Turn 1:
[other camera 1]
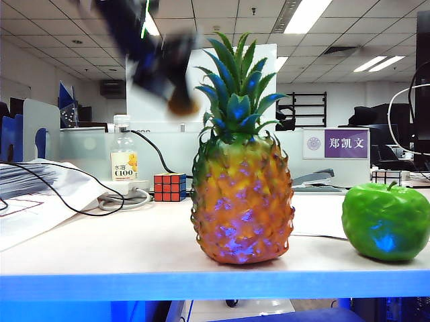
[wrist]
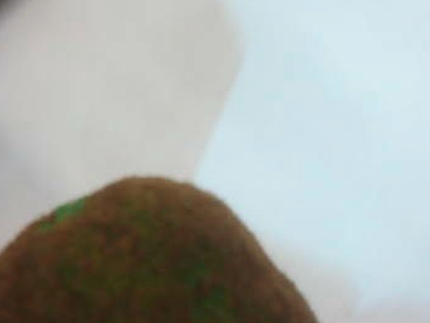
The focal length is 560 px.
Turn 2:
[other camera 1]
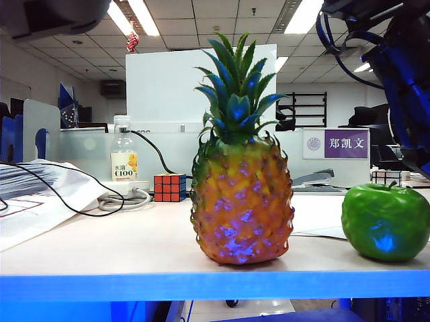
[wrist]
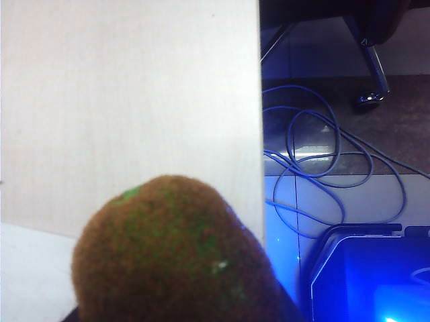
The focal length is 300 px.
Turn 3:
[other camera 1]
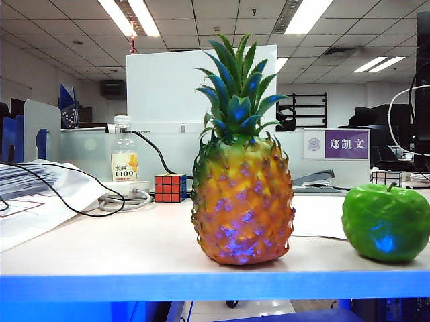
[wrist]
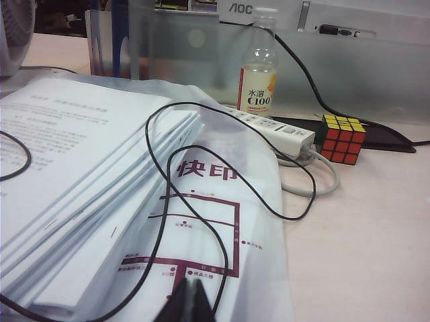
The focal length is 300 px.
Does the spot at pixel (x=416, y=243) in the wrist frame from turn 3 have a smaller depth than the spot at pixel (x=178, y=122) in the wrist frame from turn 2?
nope
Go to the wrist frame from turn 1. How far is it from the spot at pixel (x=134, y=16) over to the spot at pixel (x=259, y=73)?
7.6 centimeters
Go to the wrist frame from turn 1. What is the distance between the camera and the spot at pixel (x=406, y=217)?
30.7 centimeters
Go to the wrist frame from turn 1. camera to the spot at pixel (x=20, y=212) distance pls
29.5 centimeters
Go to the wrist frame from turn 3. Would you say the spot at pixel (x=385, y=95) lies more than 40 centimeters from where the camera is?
yep
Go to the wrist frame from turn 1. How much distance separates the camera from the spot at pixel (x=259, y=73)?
31.2 centimeters
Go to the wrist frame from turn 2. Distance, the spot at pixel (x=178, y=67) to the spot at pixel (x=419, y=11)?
108.4 centimeters
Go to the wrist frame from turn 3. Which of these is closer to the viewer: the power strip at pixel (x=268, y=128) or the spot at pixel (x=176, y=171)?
the spot at pixel (x=176, y=171)
